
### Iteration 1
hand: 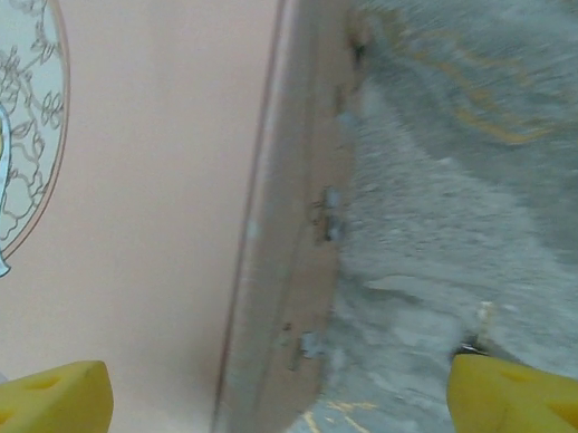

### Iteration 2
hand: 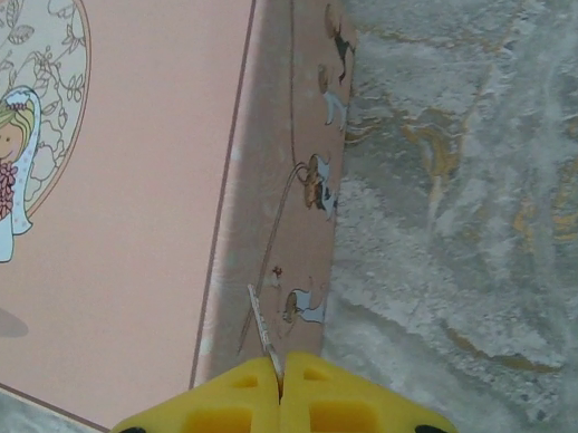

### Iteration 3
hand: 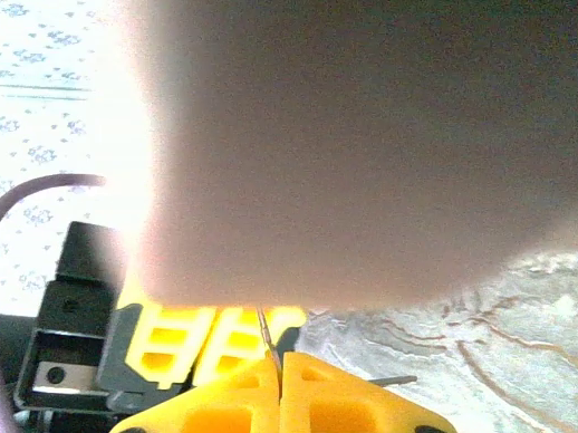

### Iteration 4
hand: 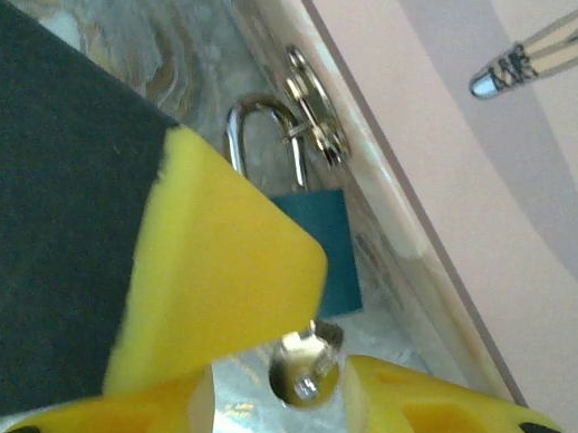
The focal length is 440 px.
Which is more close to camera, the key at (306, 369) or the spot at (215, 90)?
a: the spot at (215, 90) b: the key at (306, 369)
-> b
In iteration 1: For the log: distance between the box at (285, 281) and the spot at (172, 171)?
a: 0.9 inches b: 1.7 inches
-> b
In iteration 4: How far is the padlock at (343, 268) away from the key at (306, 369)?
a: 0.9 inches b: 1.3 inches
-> a
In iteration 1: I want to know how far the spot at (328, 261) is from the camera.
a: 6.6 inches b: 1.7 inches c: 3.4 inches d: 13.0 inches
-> a
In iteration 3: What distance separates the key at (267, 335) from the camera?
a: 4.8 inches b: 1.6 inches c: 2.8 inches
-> a
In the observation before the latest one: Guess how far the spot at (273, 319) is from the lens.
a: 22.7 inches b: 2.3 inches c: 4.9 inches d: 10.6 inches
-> c
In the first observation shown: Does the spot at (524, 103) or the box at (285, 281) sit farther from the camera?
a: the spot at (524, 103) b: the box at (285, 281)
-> a
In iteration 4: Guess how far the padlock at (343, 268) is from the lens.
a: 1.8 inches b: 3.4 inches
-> b
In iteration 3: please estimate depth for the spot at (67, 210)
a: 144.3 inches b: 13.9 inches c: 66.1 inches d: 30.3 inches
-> d
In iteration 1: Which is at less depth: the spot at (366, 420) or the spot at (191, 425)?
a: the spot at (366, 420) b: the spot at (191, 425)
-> b
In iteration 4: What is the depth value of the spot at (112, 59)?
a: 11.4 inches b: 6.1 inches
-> b
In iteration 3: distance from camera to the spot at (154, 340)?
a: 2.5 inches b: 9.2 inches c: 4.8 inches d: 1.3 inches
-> c
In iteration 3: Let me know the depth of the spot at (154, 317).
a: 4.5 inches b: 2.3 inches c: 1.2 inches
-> a
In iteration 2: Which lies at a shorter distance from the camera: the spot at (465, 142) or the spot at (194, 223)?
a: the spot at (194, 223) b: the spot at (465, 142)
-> a
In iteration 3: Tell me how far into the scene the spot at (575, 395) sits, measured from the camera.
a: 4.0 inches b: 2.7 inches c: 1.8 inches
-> a
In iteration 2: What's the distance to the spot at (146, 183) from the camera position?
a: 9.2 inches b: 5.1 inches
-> b
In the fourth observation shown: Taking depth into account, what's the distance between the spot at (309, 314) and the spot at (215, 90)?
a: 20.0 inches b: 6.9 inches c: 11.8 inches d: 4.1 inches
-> d
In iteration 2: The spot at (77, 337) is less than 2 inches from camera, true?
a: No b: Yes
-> a
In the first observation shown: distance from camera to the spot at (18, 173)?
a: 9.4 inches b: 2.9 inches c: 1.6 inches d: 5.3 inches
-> d
